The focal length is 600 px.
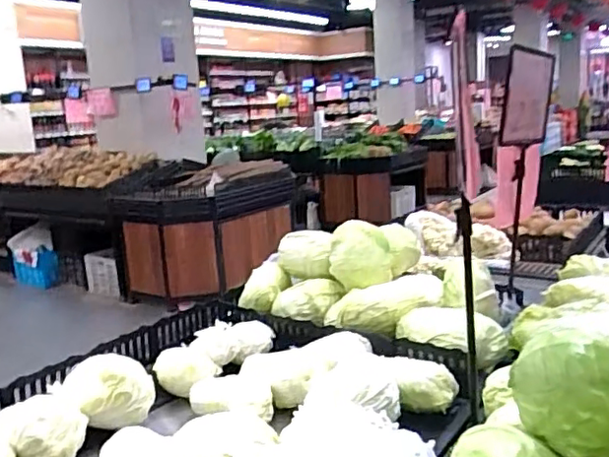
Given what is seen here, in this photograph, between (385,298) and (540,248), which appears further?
(540,248)

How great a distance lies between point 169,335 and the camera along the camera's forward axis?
154.6cm

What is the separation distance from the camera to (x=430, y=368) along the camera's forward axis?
114.5 centimetres

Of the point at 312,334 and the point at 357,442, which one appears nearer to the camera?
the point at 357,442

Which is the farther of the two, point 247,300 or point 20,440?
point 247,300

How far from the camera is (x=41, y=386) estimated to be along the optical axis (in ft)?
3.92

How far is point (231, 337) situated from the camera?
136.9 centimetres

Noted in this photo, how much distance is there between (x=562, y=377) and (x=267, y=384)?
620mm

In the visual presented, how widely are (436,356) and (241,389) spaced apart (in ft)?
1.34

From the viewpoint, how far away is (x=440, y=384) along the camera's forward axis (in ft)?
3.66

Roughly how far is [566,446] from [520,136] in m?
0.89

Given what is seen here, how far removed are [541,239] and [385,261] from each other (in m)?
0.96

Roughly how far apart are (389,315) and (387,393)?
1.116ft

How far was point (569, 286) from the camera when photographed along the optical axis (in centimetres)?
156.6

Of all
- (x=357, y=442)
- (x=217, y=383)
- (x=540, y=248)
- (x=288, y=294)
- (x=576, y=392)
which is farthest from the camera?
(x=540, y=248)

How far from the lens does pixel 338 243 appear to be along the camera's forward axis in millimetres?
1518

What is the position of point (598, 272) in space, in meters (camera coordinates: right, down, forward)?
(0.825, 0.123, 1.672)

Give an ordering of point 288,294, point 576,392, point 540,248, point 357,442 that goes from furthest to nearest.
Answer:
point 540,248 > point 288,294 > point 357,442 > point 576,392

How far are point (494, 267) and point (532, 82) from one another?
0.78m

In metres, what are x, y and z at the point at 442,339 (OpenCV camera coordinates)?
(0.295, 0.236, 1.272)

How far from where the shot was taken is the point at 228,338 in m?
1.37

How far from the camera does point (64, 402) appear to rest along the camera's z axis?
1.08 m

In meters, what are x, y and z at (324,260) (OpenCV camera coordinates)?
(0.053, 0.084, 1.566)
